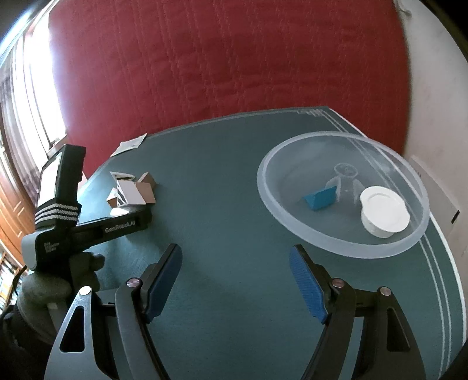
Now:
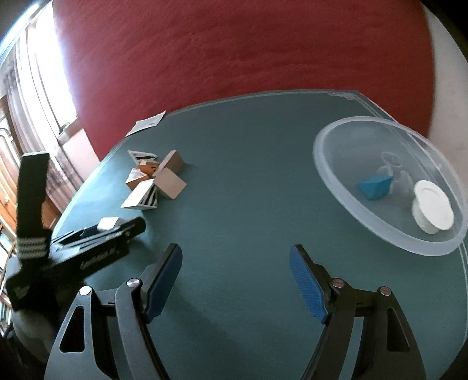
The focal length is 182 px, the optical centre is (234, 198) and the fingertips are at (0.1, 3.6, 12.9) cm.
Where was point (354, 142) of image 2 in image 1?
[308, 157]
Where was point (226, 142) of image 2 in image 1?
[194, 164]
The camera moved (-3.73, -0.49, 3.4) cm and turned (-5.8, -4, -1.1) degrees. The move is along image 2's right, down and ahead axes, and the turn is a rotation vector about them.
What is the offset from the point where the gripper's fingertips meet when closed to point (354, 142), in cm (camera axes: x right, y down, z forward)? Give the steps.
Match in image 1: (308, 157)
Lens distortion: too large to triangulate
Depth by eye ~ 20.6 cm
Right of the camera ~ 16.8 cm
Down from the camera ~ -8.0 cm
Offset = (right, down, depth) - fingertips = (16.8, -8.0, 20.6) - (0.1, 3.6, 12.9) = (16.7, -11.6, 7.7) cm
Between the fingers? no
